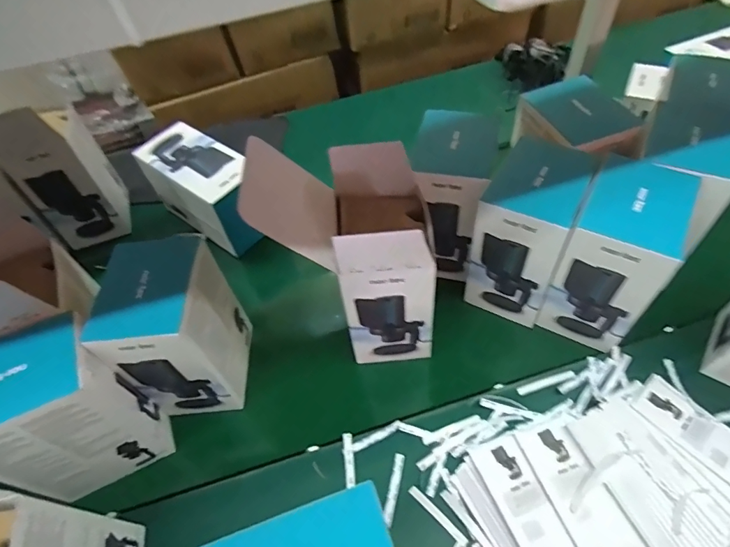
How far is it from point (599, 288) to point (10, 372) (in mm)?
704

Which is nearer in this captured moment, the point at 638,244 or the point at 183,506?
the point at 638,244

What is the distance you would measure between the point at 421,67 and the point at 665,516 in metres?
1.097

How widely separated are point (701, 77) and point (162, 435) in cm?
96.0

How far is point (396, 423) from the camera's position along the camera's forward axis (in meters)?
0.626

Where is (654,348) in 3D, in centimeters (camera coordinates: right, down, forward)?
(42.4, 11.0, 64.9)

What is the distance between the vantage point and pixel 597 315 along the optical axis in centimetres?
61.9

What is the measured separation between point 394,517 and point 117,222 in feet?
2.560

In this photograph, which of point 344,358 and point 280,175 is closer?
point 280,175

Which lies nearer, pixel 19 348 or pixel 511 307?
pixel 19 348

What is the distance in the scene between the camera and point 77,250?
93.0 cm

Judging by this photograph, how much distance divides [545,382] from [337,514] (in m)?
0.416

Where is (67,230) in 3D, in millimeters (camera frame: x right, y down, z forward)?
(-605, -87, 899)

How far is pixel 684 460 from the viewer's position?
0.552m

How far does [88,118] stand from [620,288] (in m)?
1.519

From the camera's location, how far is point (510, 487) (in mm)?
551

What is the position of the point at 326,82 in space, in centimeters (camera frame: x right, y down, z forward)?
(-10.0, -50.3, 116.6)

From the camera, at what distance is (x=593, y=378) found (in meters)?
0.641

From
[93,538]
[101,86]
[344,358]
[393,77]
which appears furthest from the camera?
[101,86]

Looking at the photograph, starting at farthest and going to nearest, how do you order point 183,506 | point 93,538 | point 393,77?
point 393,77 → point 183,506 → point 93,538

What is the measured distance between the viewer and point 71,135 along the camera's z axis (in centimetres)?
75.4

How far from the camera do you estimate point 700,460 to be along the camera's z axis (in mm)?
547

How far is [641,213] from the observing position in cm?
52.8
